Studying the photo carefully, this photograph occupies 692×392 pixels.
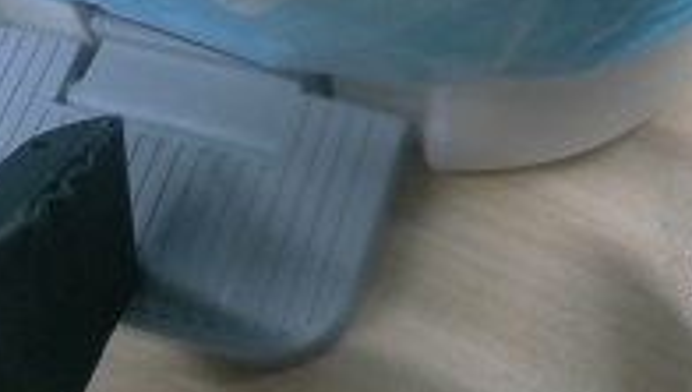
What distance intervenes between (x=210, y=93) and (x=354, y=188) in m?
0.023

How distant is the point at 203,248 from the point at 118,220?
12mm

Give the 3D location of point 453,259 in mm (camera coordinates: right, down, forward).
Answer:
(16, 9, 118)

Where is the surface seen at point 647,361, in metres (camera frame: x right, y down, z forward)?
(0.043, 0.023, 0.111)

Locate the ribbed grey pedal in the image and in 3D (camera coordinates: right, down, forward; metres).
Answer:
[188, 217], at (-0.019, 0.002, 0.094)

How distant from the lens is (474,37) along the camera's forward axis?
82 mm

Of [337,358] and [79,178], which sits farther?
[337,358]

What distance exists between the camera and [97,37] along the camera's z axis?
10.3 cm

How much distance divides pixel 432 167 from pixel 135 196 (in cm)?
4.7

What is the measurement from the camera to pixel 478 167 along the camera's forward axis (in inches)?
4.70

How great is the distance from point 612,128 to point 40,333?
3.44 inches

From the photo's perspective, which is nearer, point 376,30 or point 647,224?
point 376,30

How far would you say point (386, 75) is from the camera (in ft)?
0.313

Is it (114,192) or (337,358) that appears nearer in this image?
(114,192)

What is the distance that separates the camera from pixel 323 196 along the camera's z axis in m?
0.093

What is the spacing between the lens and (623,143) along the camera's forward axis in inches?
4.97

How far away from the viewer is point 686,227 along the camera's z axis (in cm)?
11.9

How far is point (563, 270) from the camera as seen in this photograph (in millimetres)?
117
